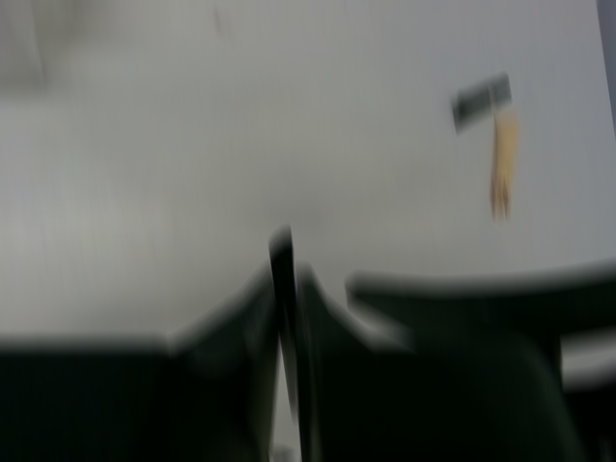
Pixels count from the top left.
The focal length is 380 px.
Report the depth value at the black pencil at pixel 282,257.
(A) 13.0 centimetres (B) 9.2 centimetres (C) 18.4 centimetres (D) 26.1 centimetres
A

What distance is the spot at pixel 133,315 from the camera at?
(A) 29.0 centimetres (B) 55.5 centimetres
A

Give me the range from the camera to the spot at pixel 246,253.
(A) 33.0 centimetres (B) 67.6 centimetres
A

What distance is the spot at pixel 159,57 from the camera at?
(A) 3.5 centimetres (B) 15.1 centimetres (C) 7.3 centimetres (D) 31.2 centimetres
D

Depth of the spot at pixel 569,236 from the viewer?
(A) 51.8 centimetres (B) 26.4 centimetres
A

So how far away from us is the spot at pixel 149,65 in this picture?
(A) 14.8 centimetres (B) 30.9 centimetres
B

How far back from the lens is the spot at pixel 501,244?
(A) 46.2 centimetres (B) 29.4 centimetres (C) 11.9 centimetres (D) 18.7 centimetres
A

